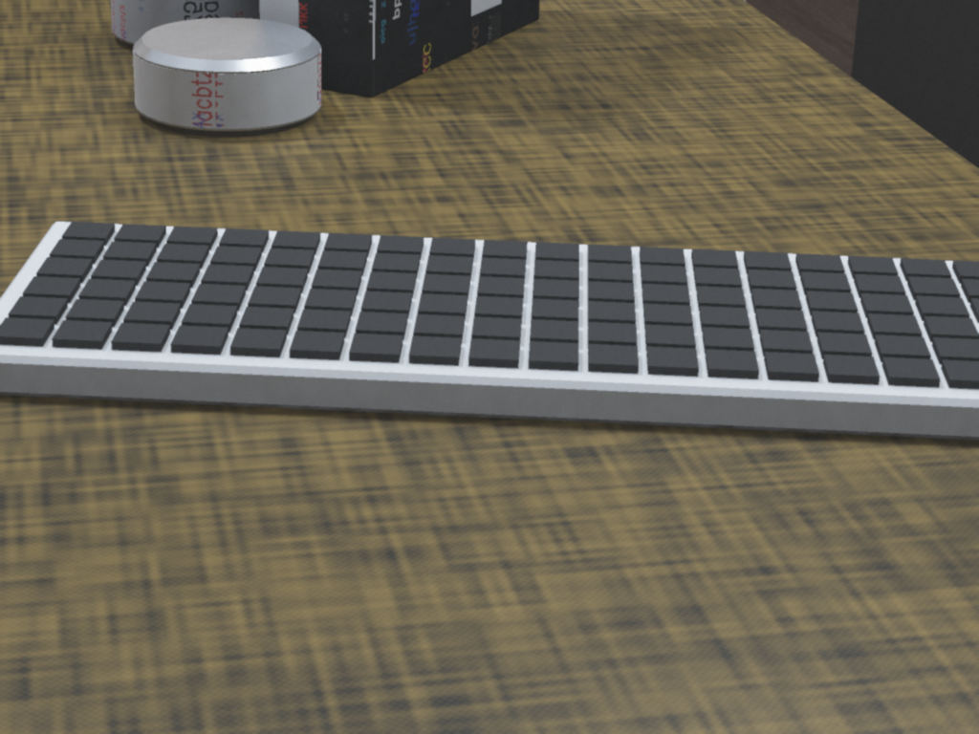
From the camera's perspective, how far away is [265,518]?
1.929ft

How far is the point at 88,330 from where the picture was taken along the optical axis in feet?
2.189

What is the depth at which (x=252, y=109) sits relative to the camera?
915 mm

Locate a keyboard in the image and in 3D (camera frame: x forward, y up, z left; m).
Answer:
(496,330), at (0.678, 0.012, -0.002)

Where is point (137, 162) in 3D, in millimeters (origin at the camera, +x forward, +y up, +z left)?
(883, 87, 150)

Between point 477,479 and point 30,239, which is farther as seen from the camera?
point 30,239

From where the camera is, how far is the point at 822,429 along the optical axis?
65.1 centimetres

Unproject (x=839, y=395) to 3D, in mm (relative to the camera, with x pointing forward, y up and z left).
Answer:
(647, -9, -110)

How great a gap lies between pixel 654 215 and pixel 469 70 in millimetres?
228

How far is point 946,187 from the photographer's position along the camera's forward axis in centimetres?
88.7

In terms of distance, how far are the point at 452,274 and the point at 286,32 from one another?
271 millimetres

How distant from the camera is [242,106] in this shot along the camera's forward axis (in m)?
0.913

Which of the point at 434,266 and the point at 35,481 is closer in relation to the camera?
the point at 35,481

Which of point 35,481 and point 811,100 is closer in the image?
point 35,481

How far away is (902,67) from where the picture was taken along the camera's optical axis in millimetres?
1547

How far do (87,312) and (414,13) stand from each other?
1.218 ft

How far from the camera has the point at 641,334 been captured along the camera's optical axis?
687 millimetres

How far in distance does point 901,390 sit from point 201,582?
9.21 inches
